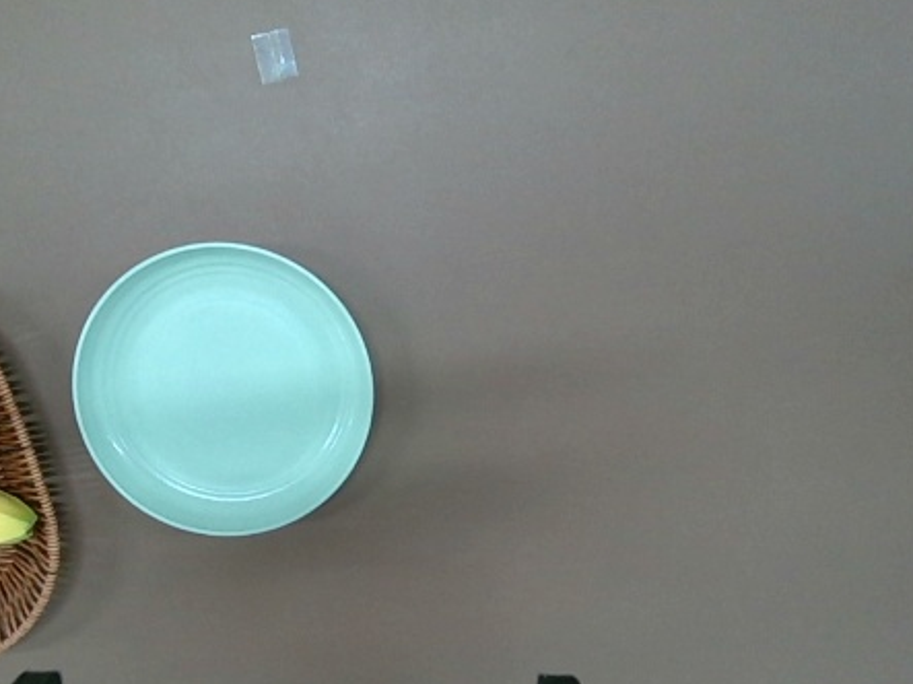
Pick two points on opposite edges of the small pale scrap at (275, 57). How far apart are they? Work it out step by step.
True size ~ 3.1 cm
Endpoints: (269, 32), (281, 82)
Apparent size = sqrt((281 - 269)**2 + (82 - 32)**2) = 51 px
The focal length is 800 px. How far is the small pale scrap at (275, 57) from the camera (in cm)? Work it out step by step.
Depth = focal length * true size / apparent size = 800 * 3.1 / 51 = 48.6 cm
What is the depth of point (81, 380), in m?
0.530
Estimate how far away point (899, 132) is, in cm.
51.4
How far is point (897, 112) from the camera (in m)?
0.511
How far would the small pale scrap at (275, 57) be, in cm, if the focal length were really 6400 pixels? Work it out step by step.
Depth = focal length * true size / apparent size = 6400 * 3.1 / 51 = 389.0 cm
